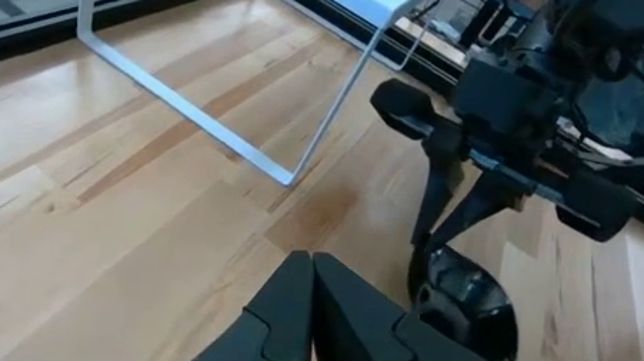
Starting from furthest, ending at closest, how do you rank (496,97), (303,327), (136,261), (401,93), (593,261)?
(593,261)
(401,93)
(496,97)
(136,261)
(303,327)

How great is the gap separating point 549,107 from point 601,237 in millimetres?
89

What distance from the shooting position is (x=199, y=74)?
420 mm

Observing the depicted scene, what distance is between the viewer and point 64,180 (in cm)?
27.8

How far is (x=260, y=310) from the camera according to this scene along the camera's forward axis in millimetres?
73

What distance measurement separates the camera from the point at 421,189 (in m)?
0.440

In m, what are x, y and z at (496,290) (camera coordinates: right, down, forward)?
(0.115, 0.074, 0.318)

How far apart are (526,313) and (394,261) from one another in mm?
117

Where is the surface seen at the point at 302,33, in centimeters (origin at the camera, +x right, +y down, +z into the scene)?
(-2.6, -17.9, 57.0)

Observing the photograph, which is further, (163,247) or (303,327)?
(163,247)

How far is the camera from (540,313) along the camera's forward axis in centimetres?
38.7

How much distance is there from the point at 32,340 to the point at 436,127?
0.942 feet

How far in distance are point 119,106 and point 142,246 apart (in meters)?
0.132

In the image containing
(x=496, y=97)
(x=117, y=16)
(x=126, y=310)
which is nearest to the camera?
(x=126, y=310)

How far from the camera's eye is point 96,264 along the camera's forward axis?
0.816ft

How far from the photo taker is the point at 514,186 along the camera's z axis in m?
0.318

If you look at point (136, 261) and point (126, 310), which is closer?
point (126, 310)

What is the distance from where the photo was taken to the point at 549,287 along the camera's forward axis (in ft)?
1.363

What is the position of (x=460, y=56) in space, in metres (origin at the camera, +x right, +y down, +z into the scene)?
(0.194, -0.176, 0.685)

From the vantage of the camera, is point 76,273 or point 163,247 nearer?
point 76,273

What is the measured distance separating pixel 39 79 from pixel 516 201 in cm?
35.8

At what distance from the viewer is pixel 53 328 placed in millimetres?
215

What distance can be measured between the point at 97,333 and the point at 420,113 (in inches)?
10.46
